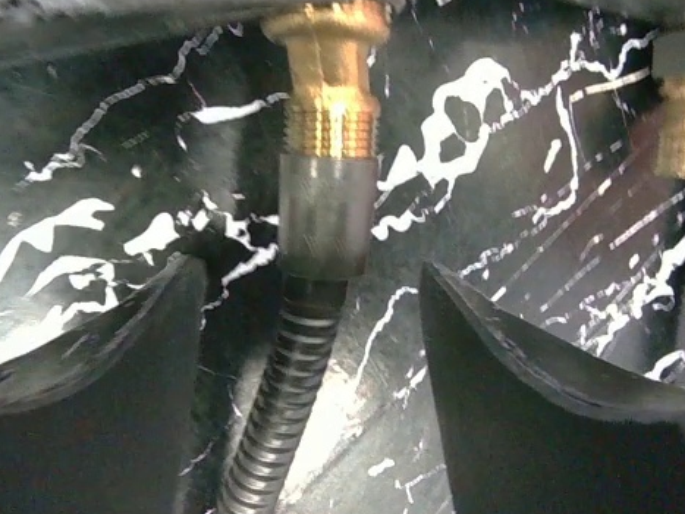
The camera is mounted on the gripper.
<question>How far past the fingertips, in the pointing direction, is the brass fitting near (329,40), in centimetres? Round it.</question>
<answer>About 1 cm</answer>
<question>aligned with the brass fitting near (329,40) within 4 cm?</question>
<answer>No</answer>
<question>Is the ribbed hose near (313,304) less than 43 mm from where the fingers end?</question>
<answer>Yes</answer>
